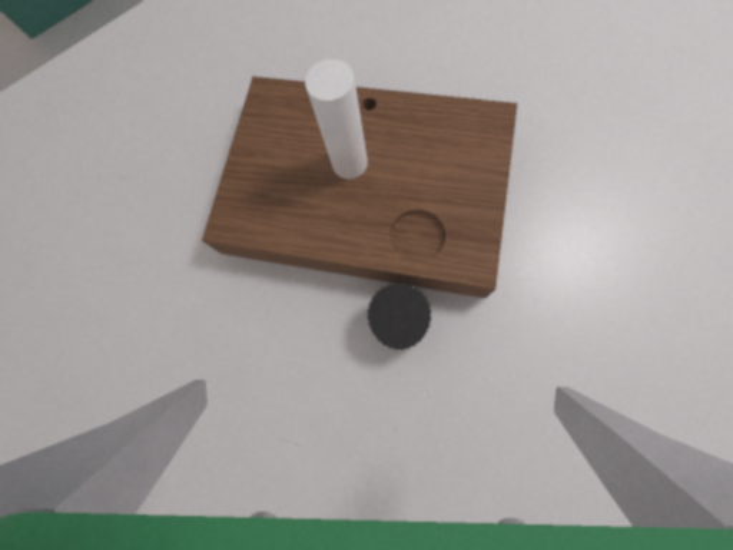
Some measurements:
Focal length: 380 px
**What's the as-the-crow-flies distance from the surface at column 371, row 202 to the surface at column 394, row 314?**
2.4 inches.

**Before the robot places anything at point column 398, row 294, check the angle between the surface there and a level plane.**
0°.

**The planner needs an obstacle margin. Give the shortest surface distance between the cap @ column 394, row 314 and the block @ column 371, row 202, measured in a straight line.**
0.2 inches.

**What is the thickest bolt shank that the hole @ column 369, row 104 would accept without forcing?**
0.3 inches.

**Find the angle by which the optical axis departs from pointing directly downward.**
15°.

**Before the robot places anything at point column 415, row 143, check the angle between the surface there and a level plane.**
0°.

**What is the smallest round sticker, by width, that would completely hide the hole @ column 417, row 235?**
1.1 inches.

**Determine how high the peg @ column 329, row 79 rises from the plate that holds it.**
2.4 inches.

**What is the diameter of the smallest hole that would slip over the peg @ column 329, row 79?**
0.8 inches.

